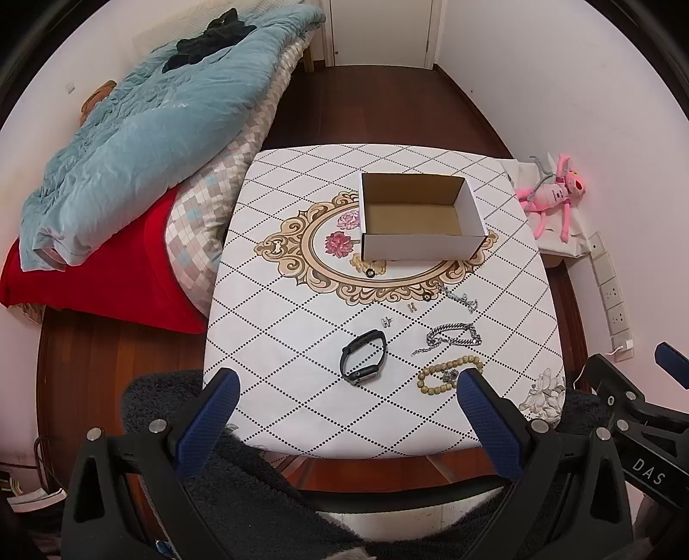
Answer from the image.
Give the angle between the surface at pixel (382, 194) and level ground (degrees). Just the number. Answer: 85
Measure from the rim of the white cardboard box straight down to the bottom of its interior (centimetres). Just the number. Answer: 6.6
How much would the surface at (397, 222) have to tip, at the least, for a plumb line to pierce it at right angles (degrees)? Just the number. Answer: 0
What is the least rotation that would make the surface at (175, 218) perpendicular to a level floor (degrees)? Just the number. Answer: 65
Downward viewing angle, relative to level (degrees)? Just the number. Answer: 65
